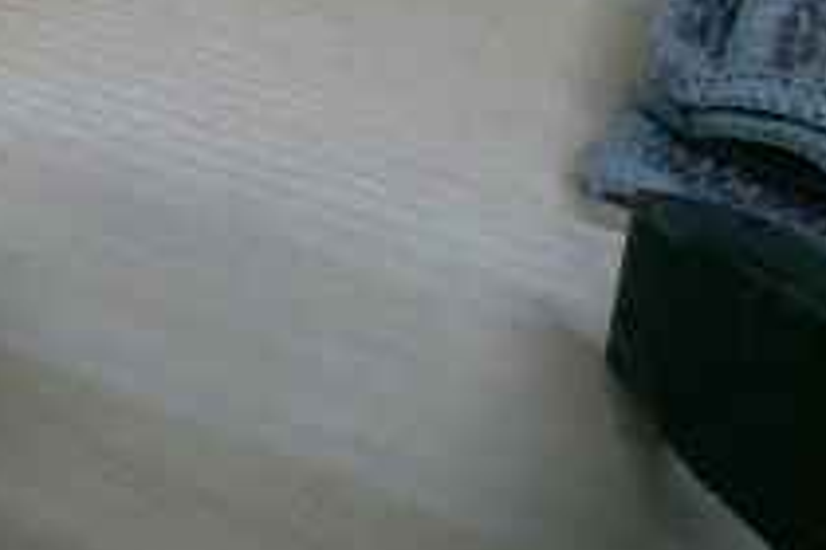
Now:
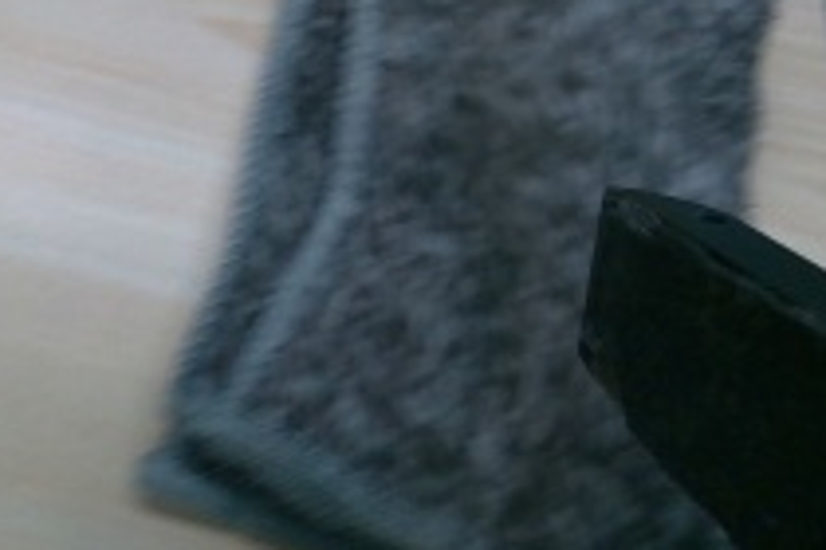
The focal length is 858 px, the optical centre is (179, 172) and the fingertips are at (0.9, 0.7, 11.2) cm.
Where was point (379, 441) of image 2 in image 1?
out of view
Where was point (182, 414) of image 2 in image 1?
[668, 83]
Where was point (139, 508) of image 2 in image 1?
[588, 210]
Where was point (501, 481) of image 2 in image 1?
out of view
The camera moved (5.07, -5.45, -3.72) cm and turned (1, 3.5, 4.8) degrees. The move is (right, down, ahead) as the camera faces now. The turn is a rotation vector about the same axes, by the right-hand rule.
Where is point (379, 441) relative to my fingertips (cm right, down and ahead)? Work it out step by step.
Same point in image 1: out of view, so can't triangulate
Depth by eye ≈ 13.5 cm
Right of the camera = (x - centre x) × depth / focal length = (379 - 179) × 13.5 / 858 = 3.1 cm
Down from the camera = (y - centre y) × depth / focal length = (441 - 172) × 13.5 / 858 = 4.2 cm
Offset = (right, down, depth) - fingertips = (3.1, 4.2, 13.5) - (0.9, 0.7, 11.2) = (2.2, 3.5, 2.3) cm
Is that point where the fingertips would close? no
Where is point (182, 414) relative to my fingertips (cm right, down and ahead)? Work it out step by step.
Same point in image 1: (668, 83)
Lens distortion: small
Corrected for the turn = (668, 83) rotated by (-1, -3.5, -4.8) degrees = (592, 64)
Parallax in x = 592 - 182 = 410 px
Pixels from centre = 592 - 179 = 413 px
Depth = (focal length × move right - pixels from centre × move ahead) / parallax = (858 × 5.07 - 413 × (-3.72)) / 410 = (4350.06 - (-1536.36)) / 410 = 5886.42 / 410 = 14.4 cm
Right of the camera = (x - centre x) × depth / focal length = (182 - 179) × 14.4 / 858 = 0.1 cm
Down from the camera = (y - centre y) × depth / focal length = (414 - 172) × 14.4 / 858 = 4.1 cm
Offset = (right, down, depth) - fingertips = (0.1, 4.1, 14.4) - (0.9, 0.7, 11.2) = (-0.8, 3.4, 3.2) cm
Is that point where the fingertips would close? no
